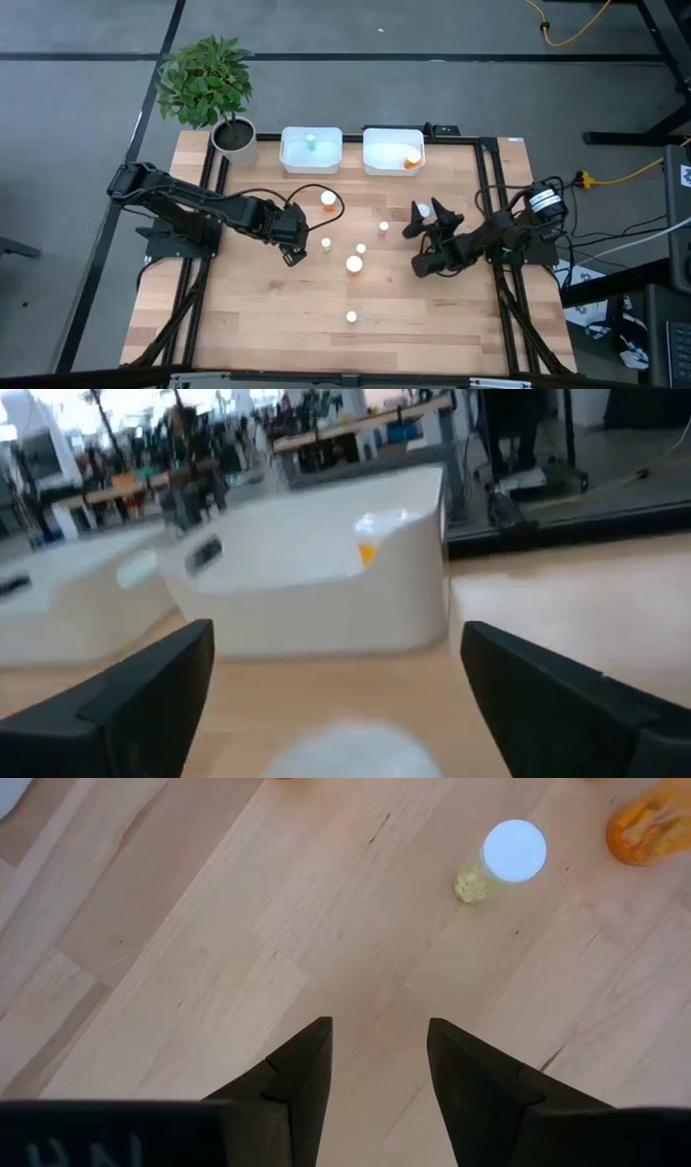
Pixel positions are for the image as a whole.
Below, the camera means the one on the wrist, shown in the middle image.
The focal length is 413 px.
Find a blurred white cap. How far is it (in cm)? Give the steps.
Position in the image: (347, 763)
Edges: (275, 757), (431, 757)
Apparent size = 431 - 275 = 156 px
True size ~ 7.4 cm
Distance from the camera = focal length * true size / apparent size = 413 * 7.4 / 156 = 19.6 cm
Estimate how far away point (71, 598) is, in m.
0.326
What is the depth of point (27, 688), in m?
0.367
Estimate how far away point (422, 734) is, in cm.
19.1
